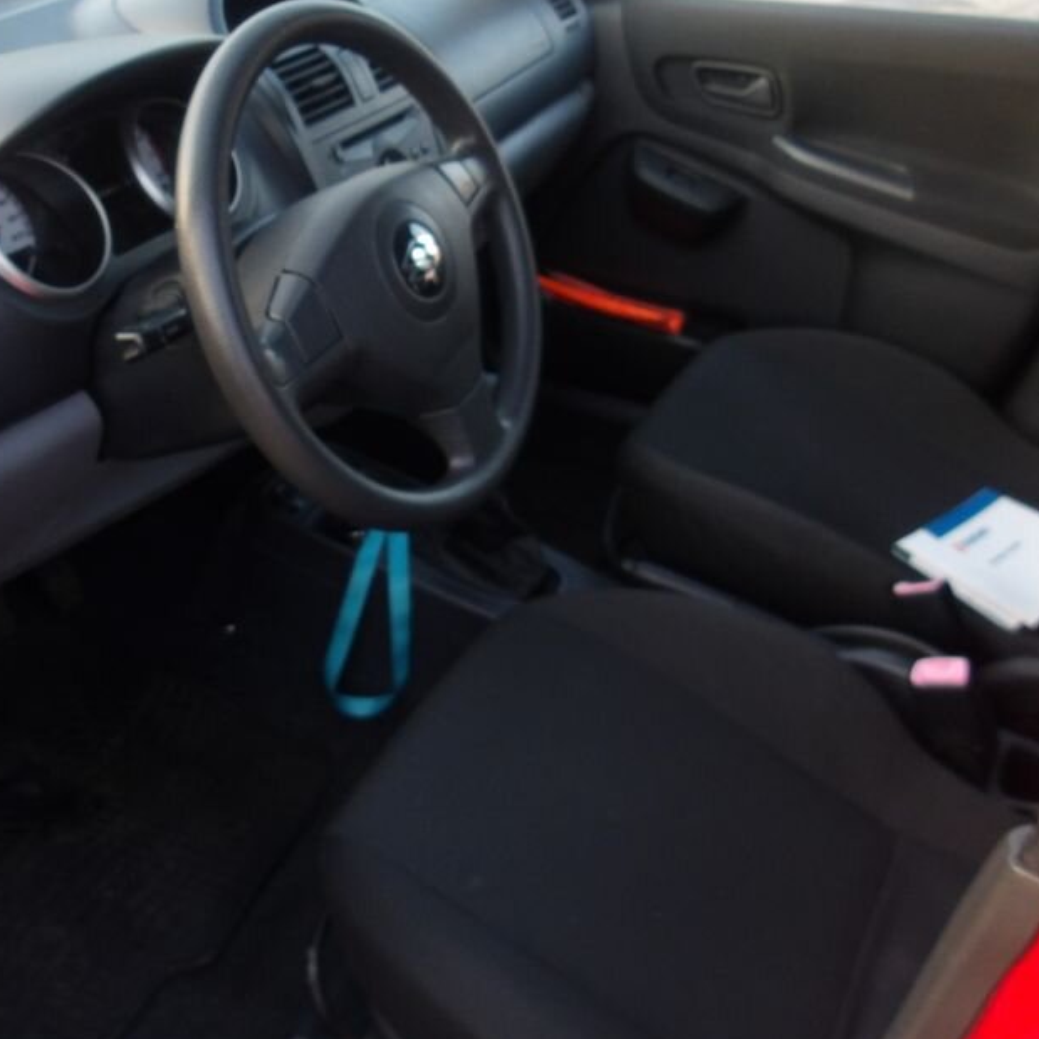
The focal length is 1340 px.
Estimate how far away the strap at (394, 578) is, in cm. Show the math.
Edges: (374, 530), (363, 721)
True size ≈ 18.0 cm
Apparent size = √((374 - 363)² + (721 - 530)²) = 191 px
Distance = focal length × true size / apparent size = 1340 × 18.0 / 191 = 126.3 cm
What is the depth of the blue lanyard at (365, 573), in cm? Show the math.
Edges: (376, 530), (362, 721)
True size ≈ 18.1 cm
Apparent size = √((376 - 362)² + (721 - 530)²) = 192 px
Distance = focal length × true size / apparent size = 1340 × 18.1 / 192 = 126.3 cm
